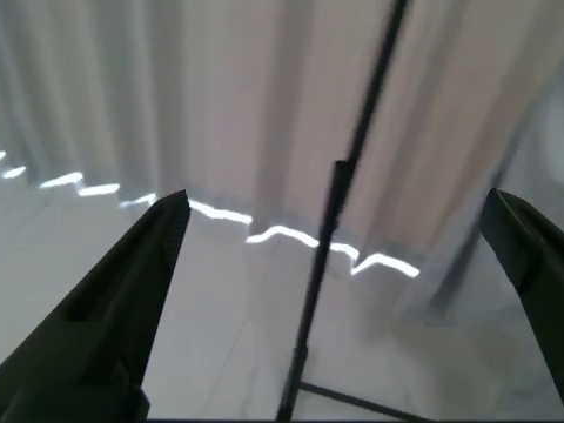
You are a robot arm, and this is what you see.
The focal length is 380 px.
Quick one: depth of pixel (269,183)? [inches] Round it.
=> 54 in
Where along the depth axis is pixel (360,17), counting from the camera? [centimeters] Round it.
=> 103 cm
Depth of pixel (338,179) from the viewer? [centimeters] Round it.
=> 56 cm
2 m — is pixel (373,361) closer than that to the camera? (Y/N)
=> Y
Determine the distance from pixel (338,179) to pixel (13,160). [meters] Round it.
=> 1.47 m
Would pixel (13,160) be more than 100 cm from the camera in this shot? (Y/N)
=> Y
